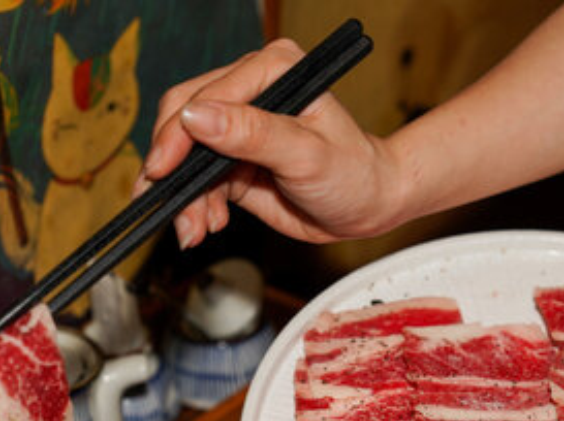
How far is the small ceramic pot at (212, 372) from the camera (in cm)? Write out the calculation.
Edge pixels: (164, 345), (271, 344)
Actual size: about 6.7 cm
Size in the image = sqrt((271 - 164)^2 + (345 - 344)^2) = 107 px
Focal length: about 1200 px
Depth = focal length * actual size / size in the image = 1200 * 6.7 / 107 = 75.1 cm
